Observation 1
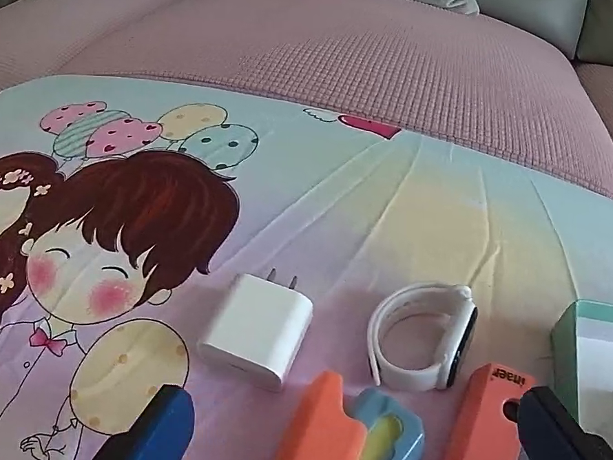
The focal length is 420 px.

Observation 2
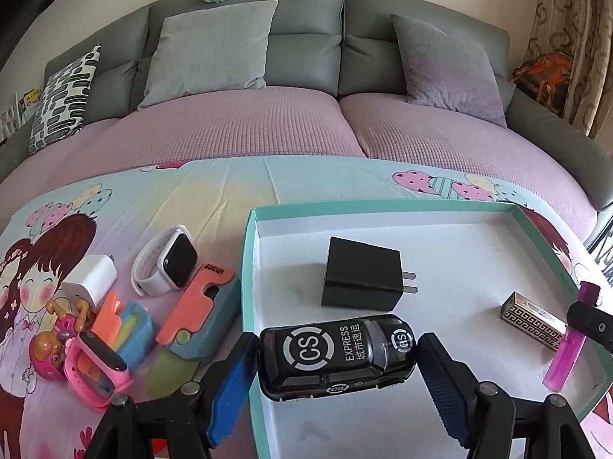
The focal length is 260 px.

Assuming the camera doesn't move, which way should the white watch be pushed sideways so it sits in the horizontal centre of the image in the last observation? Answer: right
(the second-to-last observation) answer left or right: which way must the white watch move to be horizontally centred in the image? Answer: left
